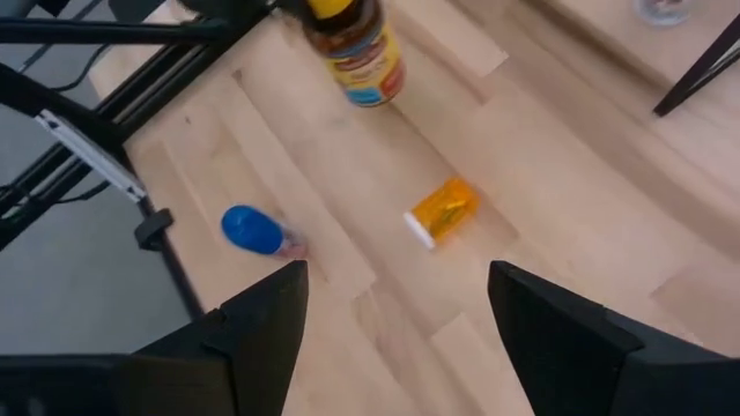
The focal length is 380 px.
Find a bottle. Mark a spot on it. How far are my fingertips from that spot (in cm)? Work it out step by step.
Where the fingertips would meet: pixel (402, 274), depth ≈ 10.9 cm
Bottle: pixel (256, 232), depth ≈ 35.8 cm
Ahead = object depth - fingertip depth = 35.8 - 10.9 = 24.9 cm
Right of the fingertips ≈ -11.6 cm
Down from the fingertips ≈ 0.3 cm
Distance = sqrt(ahead^2 + right^2 + down^2) = sqrt(24.9^2 + (-11.6)^2 + 0.3^2) = 27.5 cm
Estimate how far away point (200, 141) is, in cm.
52.9
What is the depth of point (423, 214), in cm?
36.6
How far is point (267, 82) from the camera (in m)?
0.521
